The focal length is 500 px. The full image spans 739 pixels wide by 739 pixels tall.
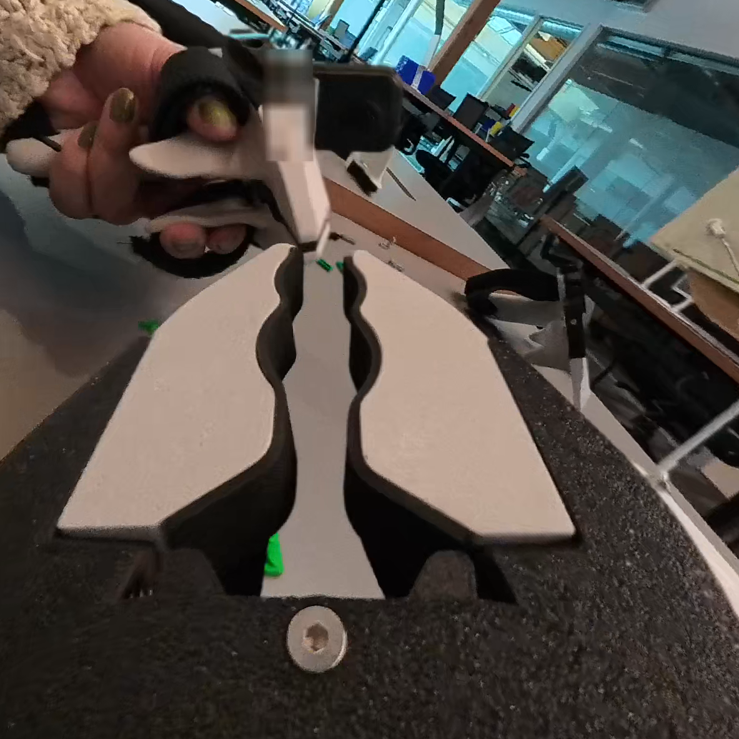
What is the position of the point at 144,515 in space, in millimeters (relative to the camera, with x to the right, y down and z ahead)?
(-29, 18, 65)

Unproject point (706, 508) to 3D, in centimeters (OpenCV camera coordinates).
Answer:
(176.6, 68.0, 303.9)

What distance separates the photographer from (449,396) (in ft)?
0.28

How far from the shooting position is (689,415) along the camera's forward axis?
86.66 inches

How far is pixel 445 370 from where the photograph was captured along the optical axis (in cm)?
9.0

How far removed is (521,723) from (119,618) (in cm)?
3.9

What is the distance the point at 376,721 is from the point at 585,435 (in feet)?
0.16

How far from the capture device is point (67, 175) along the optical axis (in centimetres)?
17.9

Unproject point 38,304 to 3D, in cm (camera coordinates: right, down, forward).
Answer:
(-13.9, -2.8, 19.5)

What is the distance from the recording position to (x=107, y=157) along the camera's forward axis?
177mm

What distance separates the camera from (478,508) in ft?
0.23

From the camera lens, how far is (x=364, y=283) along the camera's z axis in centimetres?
10.9

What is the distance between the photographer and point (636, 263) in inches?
179.44

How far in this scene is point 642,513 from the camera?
0.07m
